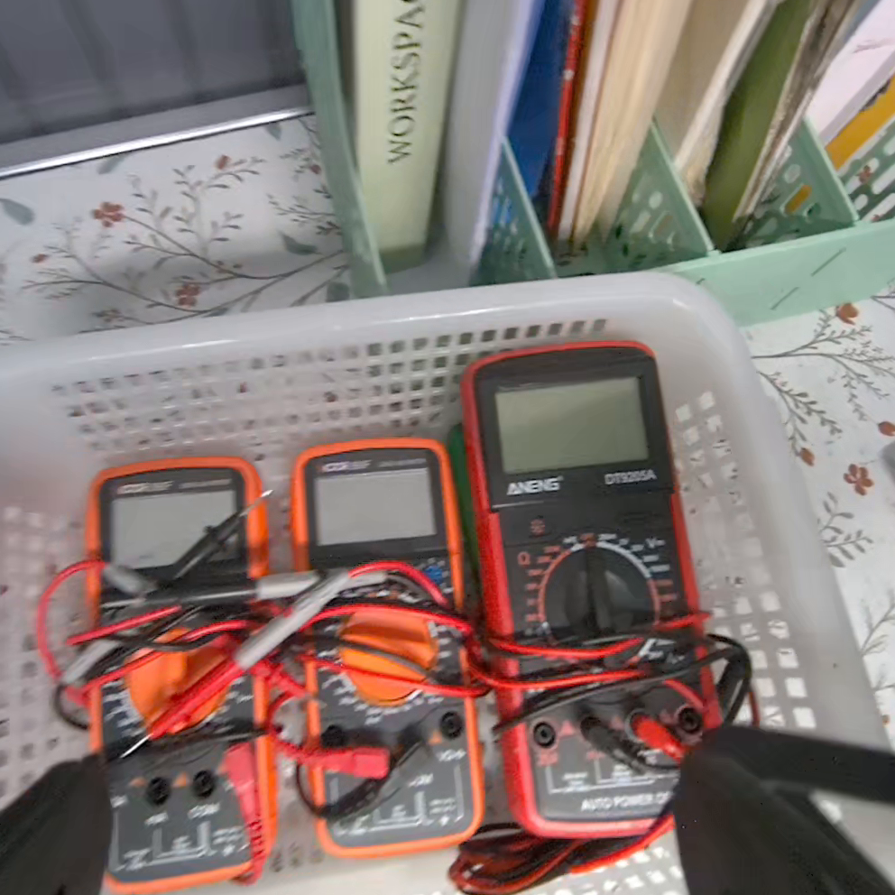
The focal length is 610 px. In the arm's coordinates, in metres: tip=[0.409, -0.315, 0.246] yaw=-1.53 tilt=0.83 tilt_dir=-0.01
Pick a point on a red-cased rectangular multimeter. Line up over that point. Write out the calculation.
Red-cased rectangular multimeter: at (182, 827)
Spot straight below the gripper: (361, 723)
Gap right in the picture: about -0.075 m
Gap up in the picture: about -0.038 m
Picture right, in the arm's axes = (cos(yaw), sin(yaw)) = (cos(-1.53), sin(-1.53)) = (0.041, -0.999)
Picture up, in the arm's axes = (-sin(yaw), cos(yaw)) = (0.999, 0.041)
Move = gap right * picture right + gap up * picture up = -0.075 * (0.041, -0.999) + (-0.038) * (0.999, 0.041) = (-0.041, 0.073) m
New position = tip + move = (0.409, -0.315) + (-0.041, 0.073) = (0.368, -0.242) m
Length of the move = sqrt((-0.041)^2 + 0.073^2) = 0.084 m
Lined up to begin with (within 0.02 m)? 0.084 >= 0.02, so no
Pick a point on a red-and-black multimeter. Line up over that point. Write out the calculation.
Red-and-black multimeter: at (579, 516)
Spot straight below the gripper: (361, 723)
Gap right in the picture: about 0.091 m
Gap up in the picture: about 0.077 m
Picture right, in the arm's axes = (cos(yaw), sin(yaw)) = (cos(-1.53), sin(-1.53)) = (0.041, -0.999)
Picture up, in the arm's axes = (-sin(yaw), cos(yaw)) = (0.999, 0.041)
Move = gap right * picture right + gap up * picture up = 0.091 * (0.041, -0.999) + 0.077 * (0.999, 0.041) = (0.081, -0.088) m
New position = tip + move = (0.409, -0.315) + (0.081, -0.088) = (0.490, -0.403) m
Length of the move = sqrt(0.081^2 + (-0.088)^2) = 0.120 m
Lined up to begin with (within 0.02 m)? 0.120 >= 0.02, so no
